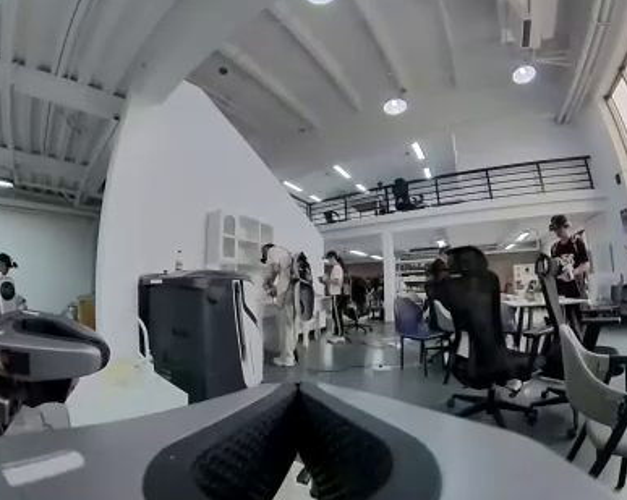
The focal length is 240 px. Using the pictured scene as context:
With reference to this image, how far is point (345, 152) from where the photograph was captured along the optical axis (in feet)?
23.74

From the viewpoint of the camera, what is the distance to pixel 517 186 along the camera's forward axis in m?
4.74

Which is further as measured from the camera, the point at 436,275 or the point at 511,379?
the point at 436,275

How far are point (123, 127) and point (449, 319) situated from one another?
310.3cm

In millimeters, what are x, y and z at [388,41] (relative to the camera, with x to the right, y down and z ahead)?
(1672, -4558, 4384)

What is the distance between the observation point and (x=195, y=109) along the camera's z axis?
9.336ft

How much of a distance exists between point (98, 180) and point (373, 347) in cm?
466.1

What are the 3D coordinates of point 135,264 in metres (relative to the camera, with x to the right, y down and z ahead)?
(-1.171, 0.086, 1.383)

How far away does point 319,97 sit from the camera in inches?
245.62

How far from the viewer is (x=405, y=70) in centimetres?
515.7

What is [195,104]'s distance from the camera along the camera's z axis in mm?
2848

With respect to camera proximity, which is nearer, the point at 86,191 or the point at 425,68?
the point at 86,191

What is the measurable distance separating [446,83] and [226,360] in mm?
7616

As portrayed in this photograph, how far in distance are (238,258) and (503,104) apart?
7121 millimetres

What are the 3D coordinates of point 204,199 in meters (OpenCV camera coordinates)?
(-1.369, -0.648, 2.912)

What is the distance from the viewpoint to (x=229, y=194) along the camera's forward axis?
10.734ft

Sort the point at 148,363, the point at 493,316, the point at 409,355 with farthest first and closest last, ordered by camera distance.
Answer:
the point at 409,355 > the point at 493,316 > the point at 148,363

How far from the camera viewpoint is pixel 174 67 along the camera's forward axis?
4.108ft

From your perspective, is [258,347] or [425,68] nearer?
[258,347]

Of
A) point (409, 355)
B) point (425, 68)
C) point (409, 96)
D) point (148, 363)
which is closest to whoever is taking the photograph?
point (148, 363)

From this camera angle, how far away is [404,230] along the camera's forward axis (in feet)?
20.36

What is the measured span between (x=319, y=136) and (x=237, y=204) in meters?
5.31

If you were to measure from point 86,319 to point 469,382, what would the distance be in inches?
126.89
